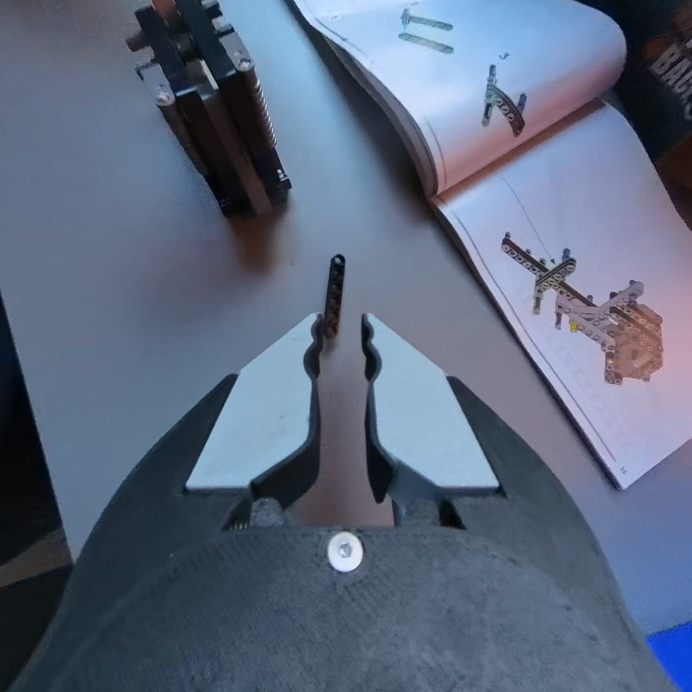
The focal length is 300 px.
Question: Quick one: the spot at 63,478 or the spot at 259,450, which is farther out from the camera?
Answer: spot at 63,478

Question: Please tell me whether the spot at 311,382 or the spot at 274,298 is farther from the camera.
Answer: spot at 274,298

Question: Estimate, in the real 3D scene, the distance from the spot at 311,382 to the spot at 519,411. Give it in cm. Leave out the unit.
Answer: 13.4

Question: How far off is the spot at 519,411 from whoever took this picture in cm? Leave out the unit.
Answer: 16.9

